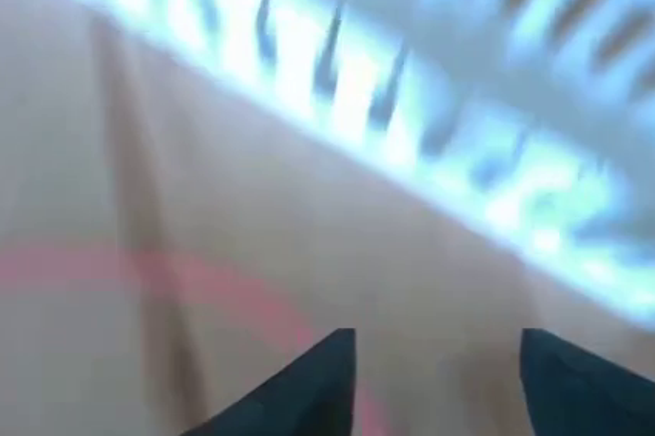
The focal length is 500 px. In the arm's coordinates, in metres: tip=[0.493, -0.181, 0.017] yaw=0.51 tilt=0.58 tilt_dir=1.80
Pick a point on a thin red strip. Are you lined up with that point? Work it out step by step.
Thin red strip: at (125, 268)
Spot straight below the gripper: (415, 353)
Gap right in the image ≈ -0.070 m
Gap up in the image ≈ 0.020 m
Image right, in the arm's axes = (cos(yaw), sin(yaw)) = (cos(0.51), sin(0.51)) = (0.873, 0.488)
Image up, in the arm's axes = (-sin(yaw), cos(yaw)) = (-0.488, 0.873)
Move = gap right × image right + gap up × image up = -0.070 × (0.873, 0.488) + 0.020 × (-0.488, 0.873) = (-0.071, -0.017) m
Target = tip + move = (0.493, -0.181) + (-0.071, -0.017) = (0.422, -0.198) m
Distance to move = √((-0.071)² + (-0.017)²) = 0.073 m
Lined up (within 0.02 m)? 0.073 ≥ 0.02, so no
